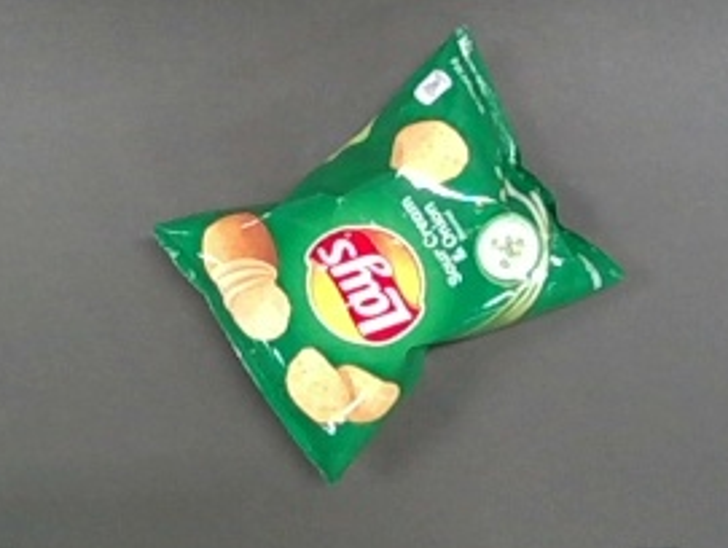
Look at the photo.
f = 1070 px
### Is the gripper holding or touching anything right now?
No, no gripper is visible

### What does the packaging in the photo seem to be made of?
Shiny plastic film

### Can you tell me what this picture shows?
A green bag of Lay's Sour Cream & Onion chips lies at an angle on a plain gray surface.

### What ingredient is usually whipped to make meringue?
Egg whites, with sugar

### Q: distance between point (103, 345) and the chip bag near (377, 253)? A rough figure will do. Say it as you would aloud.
Seventeen centimetres.

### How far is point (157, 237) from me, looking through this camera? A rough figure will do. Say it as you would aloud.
Fifty-nine centimetres.

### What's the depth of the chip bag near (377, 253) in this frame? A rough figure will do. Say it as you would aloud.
Fifty-three centimetres.

